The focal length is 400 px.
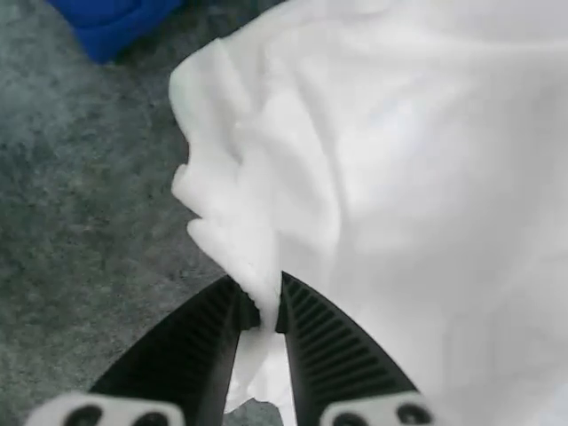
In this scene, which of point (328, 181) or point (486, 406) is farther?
point (486, 406)

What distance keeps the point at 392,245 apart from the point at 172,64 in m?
0.103

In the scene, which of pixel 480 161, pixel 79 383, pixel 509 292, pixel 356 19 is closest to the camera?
pixel 356 19

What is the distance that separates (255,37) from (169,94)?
36mm

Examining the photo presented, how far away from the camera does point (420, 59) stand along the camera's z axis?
129mm

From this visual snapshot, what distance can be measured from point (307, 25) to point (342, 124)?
32 millimetres

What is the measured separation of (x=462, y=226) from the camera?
0.153 meters

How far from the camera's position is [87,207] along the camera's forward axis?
6.26 inches

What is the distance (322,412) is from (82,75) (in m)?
0.130

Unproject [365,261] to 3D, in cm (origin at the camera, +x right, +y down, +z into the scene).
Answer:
(2.8, 1.9, 15.6)

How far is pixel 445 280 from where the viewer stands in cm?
16.3

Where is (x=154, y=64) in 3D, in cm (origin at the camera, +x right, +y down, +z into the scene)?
(-4.7, -5.1, 13.7)

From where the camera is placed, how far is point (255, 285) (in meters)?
0.124

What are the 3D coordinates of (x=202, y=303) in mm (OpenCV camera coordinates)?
(-25, 25, 110)

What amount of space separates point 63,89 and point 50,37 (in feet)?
0.055

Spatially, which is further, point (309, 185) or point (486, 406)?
point (486, 406)

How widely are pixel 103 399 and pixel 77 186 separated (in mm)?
106

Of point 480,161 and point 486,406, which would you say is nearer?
point 480,161

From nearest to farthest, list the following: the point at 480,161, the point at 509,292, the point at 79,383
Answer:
the point at 480,161 < the point at 509,292 < the point at 79,383

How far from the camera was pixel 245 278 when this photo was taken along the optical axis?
0.127 metres

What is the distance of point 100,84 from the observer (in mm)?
139

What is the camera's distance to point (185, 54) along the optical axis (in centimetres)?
13.5

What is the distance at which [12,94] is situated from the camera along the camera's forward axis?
140mm
